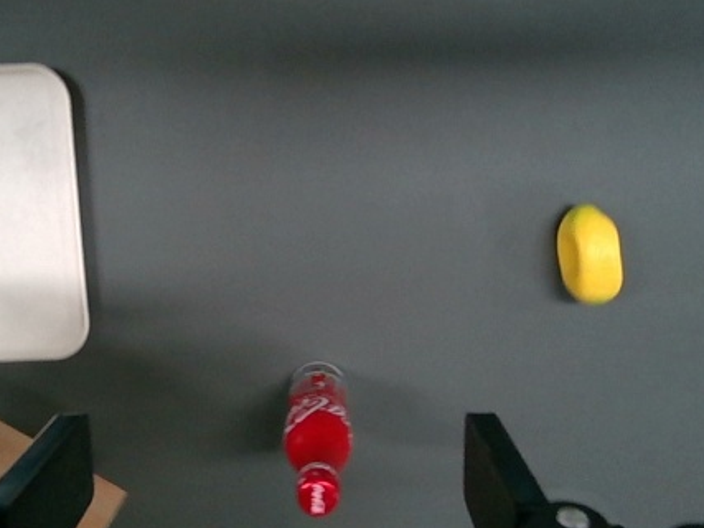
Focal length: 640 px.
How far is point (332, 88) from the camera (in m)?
0.569
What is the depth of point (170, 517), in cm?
61.5
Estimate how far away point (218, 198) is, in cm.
58.0
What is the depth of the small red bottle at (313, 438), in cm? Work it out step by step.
Actual size ≈ 5.1 cm
Edges: (284, 438), (352, 438)
Apparent size = 352 - 284 = 68 px
Distance = focal length · actual size / apparent size = 640 · 5.1 / 68 = 48.0 cm
